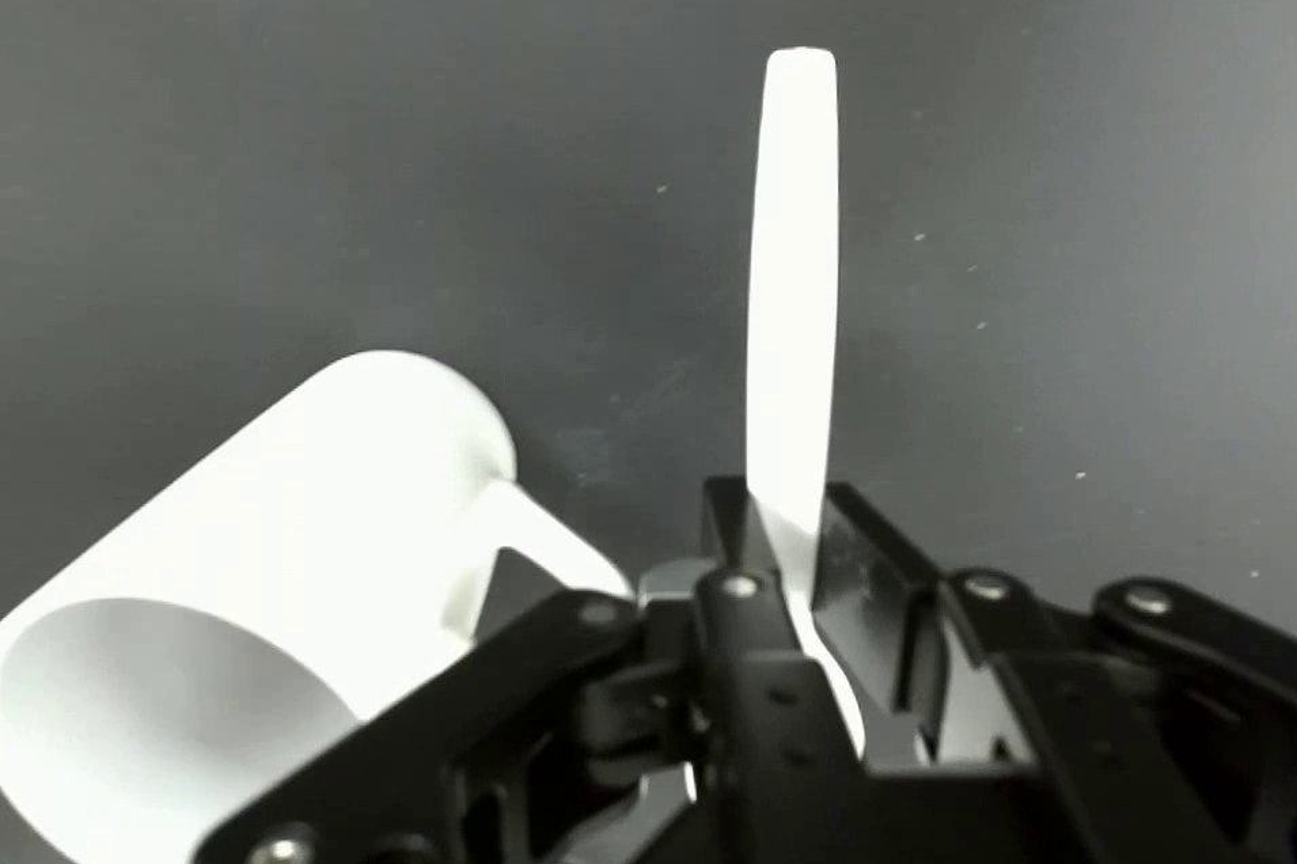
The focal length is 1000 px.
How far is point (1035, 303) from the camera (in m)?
0.26
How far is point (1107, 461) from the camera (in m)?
0.28
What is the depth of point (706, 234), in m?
0.26
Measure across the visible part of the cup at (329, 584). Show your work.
Real size ≈ 14.7 cm
Edge pixels: (15, 809), (512, 454)
Size in pixels = sqrt((512 - 15)^2 + (809 - 454)^2) = 611 px
